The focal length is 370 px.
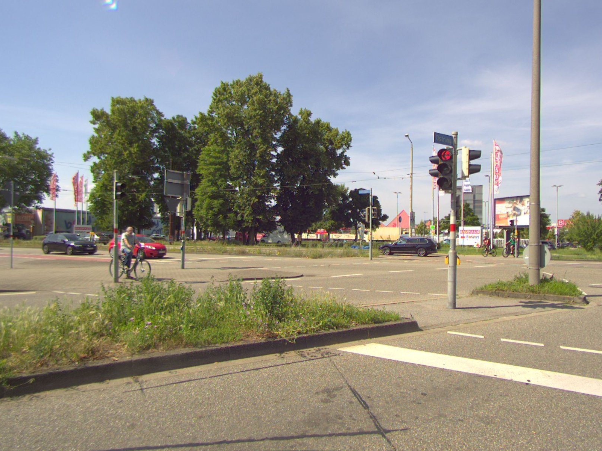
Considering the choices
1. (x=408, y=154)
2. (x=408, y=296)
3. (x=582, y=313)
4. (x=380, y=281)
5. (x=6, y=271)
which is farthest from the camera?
(x=408, y=154)

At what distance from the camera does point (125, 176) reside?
2318 inches

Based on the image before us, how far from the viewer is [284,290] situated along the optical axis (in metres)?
9.62

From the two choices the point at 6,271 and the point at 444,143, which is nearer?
the point at 444,143

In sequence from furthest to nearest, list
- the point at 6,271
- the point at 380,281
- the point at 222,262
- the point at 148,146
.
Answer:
the point at 148,146, the point at 222,262, the point at 6,271, the point at 380,281

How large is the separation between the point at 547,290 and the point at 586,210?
4765 centimetres

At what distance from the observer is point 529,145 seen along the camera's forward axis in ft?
29.1

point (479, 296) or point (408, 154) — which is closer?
point (479, 296)

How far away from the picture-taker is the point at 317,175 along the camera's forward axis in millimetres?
50763

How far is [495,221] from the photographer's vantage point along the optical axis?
36.2 m

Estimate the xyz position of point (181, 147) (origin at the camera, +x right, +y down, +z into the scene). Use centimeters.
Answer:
(-1945, -1228, 6062)

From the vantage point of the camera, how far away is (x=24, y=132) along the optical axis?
255ft

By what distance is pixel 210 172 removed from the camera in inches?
2064

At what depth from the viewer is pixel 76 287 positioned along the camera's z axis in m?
10.2

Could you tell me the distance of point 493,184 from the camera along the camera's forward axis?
46292mm

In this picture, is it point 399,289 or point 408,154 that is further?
point 408,154

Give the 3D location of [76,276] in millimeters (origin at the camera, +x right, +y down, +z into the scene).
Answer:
(-7492, 1644, 12411)

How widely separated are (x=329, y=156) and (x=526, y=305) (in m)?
46.6

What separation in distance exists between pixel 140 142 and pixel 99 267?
4487 centimetres

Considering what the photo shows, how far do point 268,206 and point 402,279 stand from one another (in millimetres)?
42951

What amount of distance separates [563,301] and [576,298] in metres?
0.58

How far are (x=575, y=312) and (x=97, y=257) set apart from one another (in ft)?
73.6

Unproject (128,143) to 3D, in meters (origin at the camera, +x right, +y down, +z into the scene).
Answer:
(-27.27, -12.42, 58.82)
